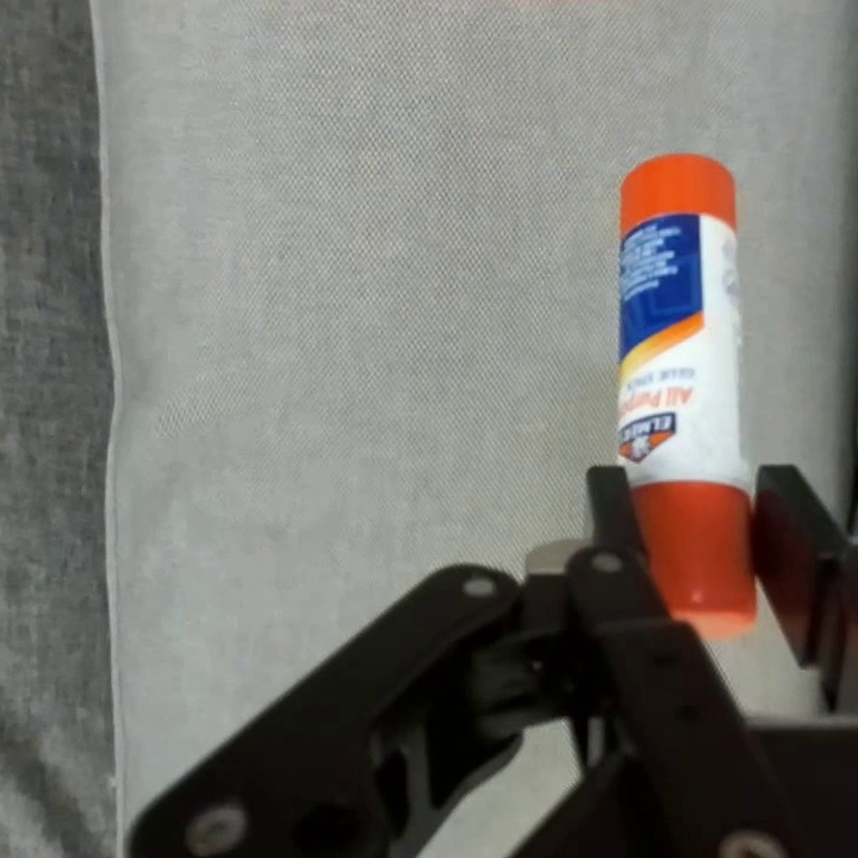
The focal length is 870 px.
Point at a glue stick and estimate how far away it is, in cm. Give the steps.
Position in the image: (681, 314)
Opposite edges: (618, 399), (738, 393)
Span in pixels = √((738 − 618)² + (399 − 393)²) = 120 px
Real span ≈ 2.3 cm
Depth = focal length × real span ÷ span in pixels = 870 × 2.3 ÷ 120 = 16.7 cm
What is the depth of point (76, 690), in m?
0.462
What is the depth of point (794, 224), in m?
0.305
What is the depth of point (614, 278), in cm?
27.7
